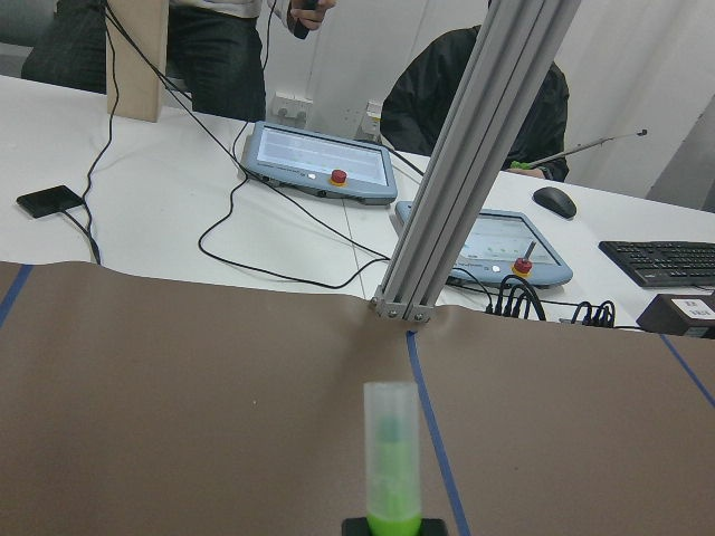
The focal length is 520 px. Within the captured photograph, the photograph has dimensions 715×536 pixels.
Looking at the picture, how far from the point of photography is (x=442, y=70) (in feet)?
5.066

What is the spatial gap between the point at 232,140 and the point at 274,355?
68.7 cm

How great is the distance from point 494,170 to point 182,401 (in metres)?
0.353

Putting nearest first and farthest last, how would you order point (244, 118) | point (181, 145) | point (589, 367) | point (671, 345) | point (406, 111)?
1. point (589, 367)
2. point (671, 345)
3. point (181, 145)
4. point (244, 118)
5. point (406, 111)

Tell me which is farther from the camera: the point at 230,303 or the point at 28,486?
the point at 230,303

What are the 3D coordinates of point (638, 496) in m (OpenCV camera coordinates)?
(0.271, 0.218, 0.498)

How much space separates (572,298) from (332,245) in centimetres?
44.8

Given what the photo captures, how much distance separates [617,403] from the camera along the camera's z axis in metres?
0.595

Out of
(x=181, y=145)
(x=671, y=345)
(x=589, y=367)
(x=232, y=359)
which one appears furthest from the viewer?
(x=181, y=145)

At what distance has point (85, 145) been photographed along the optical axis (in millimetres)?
913

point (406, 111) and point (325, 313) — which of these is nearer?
point (325, 313)

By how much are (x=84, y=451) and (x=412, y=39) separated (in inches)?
89.15

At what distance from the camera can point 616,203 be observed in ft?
4.506

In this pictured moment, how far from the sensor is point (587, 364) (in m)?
0.636

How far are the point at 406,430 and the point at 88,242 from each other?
0.696 meters

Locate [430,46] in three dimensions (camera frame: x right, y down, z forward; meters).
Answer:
(0.225, -0.690, 1.595)

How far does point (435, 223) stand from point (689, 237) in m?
1.112

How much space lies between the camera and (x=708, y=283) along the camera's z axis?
3.623 feet

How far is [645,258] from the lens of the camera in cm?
112.1

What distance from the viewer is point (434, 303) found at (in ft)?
1.959

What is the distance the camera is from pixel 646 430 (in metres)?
0.573

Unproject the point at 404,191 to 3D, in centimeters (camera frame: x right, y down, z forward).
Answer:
(10.1, -16.8, 110.2)

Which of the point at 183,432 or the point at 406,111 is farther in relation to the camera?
the point at 406,111
